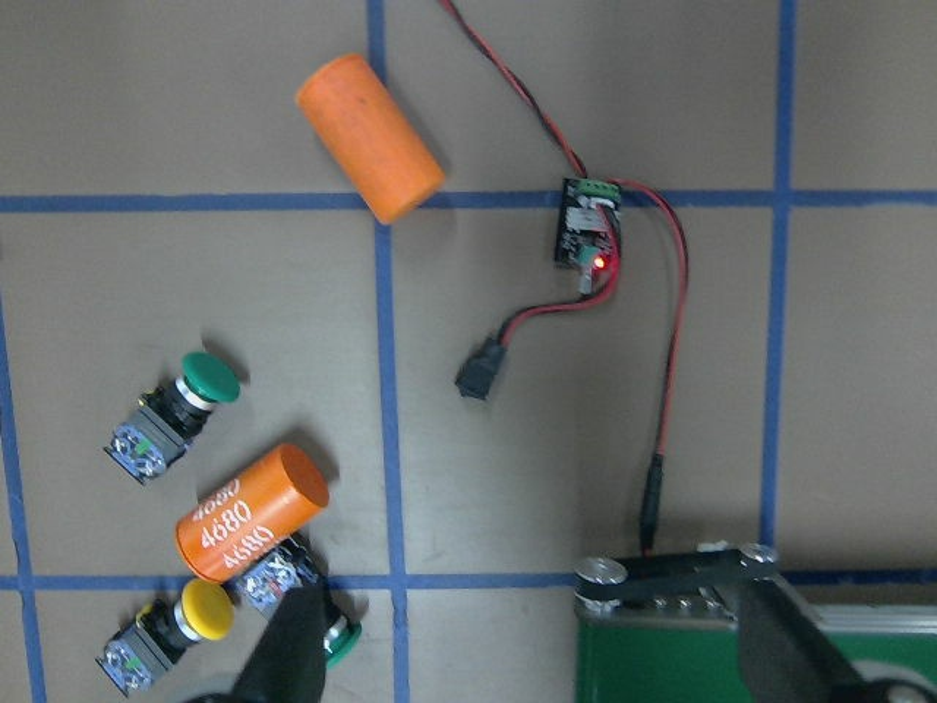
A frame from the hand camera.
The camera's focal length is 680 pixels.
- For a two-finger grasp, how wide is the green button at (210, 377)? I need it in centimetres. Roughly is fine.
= 4
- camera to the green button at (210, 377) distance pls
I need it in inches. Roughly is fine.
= 16
